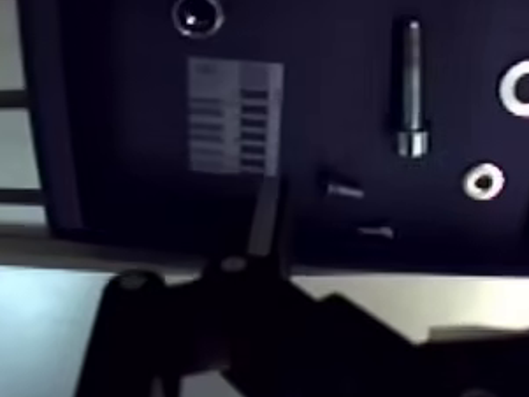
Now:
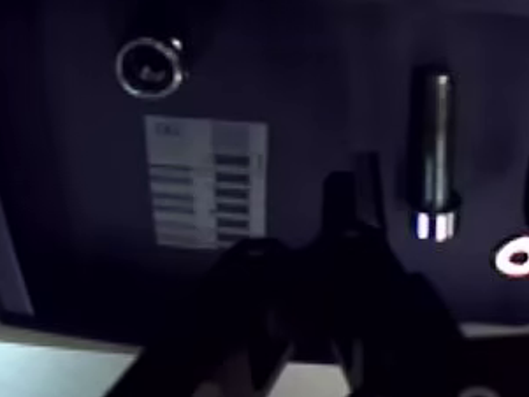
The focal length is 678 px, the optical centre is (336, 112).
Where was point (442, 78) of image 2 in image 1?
[414, 23]
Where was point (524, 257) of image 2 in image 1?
[488, 182]
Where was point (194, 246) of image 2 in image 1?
[220, 171]
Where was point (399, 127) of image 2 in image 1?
[384, 66]
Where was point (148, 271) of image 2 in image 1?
[181, 195]
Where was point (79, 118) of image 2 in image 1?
[136, 61]
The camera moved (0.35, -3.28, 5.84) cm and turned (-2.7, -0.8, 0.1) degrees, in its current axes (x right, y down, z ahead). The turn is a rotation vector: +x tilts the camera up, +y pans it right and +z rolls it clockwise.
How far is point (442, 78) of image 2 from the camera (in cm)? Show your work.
Same point in image 1: (414, 23)
Lens distortion: small
Corrected for the turn = (414, 23) rotated by (2.7, 0.8, -0.1) degrees = (424, -10)
Shift in y = -10 - 78 = -88 px
Pixels from centre = -10 - 112 = -122 px
Depth = (focal length · move down - pixels from centre · move ahead) / shift = (678 · (-3.28) - (-122) · 5.84) / (-88) = (-2223.84 - (-712.48)) / (-88) = -1511.36 / (-88) = 17.2 cm
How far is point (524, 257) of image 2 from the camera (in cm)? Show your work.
Same point in image 1: (488, 182)
Lens distortion: too large to triangulate
Depth ≈ 21.7 cm
